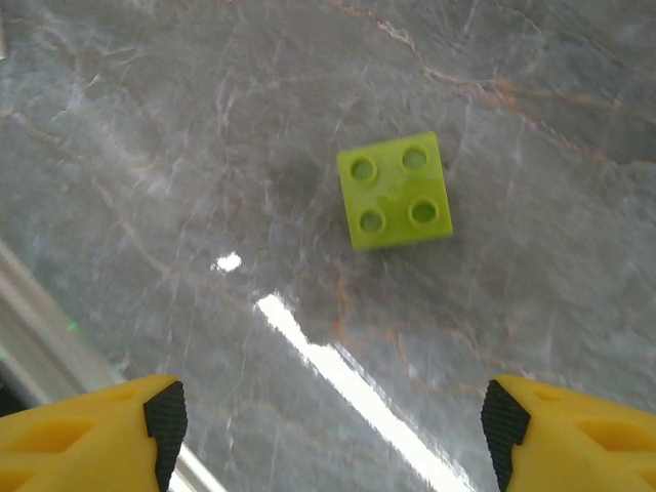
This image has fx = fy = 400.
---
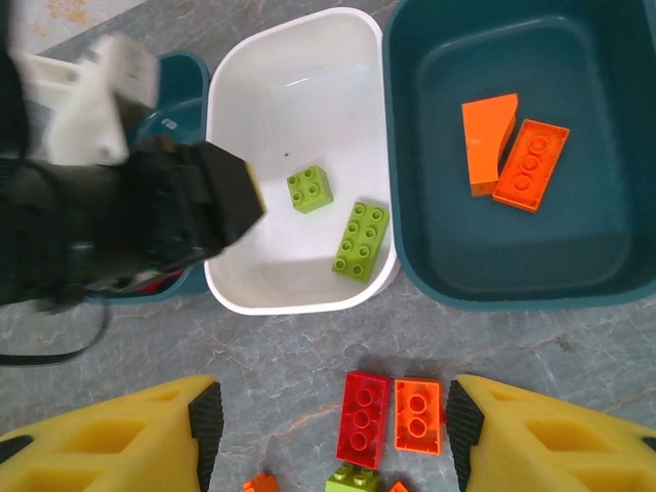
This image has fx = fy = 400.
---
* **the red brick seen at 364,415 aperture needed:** 35 millimetres
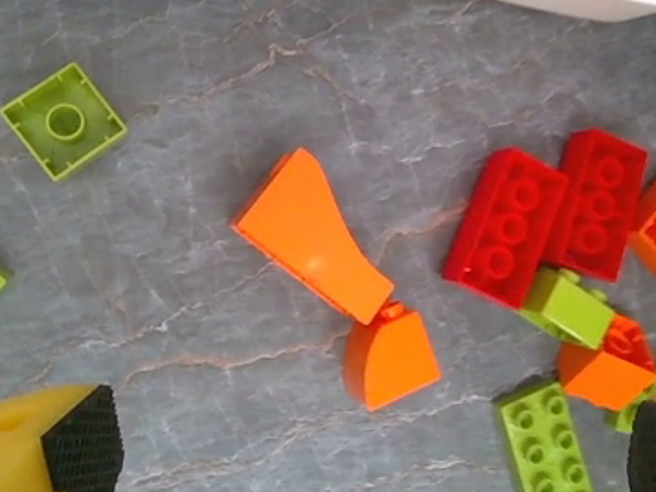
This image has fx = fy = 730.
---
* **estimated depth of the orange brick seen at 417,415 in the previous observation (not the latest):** 285 millimetres
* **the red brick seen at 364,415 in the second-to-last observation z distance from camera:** 303 millimetres
